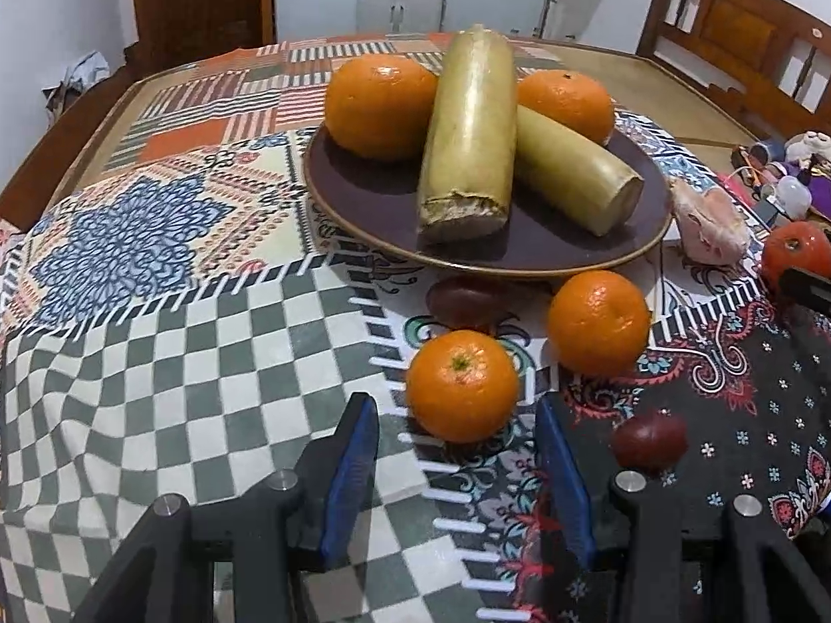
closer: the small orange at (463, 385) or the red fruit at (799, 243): the small orange
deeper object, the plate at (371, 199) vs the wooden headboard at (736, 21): the wooden headboard
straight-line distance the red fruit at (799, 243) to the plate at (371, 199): 23.5 cm
